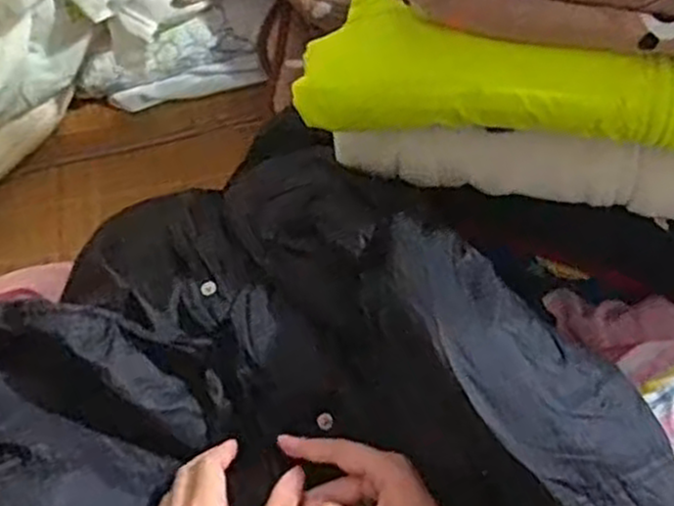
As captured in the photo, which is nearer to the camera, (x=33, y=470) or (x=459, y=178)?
(x=33, y=470)

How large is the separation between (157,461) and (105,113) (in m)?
0.51

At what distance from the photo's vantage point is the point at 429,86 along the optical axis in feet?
1.67

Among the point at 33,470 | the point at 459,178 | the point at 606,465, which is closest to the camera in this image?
the point at 606,465

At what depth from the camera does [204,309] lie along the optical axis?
61.3cm

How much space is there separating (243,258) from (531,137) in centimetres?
24.8

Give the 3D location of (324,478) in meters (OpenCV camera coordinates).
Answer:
(-0.005, 0.145, 0.523)

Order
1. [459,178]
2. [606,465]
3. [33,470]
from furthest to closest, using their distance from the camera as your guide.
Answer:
[459,178], [33,470], [606,465]

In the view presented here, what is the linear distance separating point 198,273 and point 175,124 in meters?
0.33

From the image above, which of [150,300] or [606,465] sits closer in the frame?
[606,465]

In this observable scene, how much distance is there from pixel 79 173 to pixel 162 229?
262mm

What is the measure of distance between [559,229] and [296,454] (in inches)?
13.25

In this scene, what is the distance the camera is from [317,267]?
0.58 meters

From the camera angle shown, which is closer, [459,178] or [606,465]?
[606,465]

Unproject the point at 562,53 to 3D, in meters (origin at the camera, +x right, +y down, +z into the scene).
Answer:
(0.147, -0.129, 0.474)

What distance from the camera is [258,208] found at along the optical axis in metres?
0.64

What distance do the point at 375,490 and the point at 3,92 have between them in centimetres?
57.1

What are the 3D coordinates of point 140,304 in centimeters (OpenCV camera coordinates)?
(-14.5, 3.6, 61.0)

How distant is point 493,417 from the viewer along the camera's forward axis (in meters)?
0.44

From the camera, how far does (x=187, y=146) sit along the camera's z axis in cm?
87.7

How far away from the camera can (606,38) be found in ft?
1.55

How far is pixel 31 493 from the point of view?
49.9 centimetres

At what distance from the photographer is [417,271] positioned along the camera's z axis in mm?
498
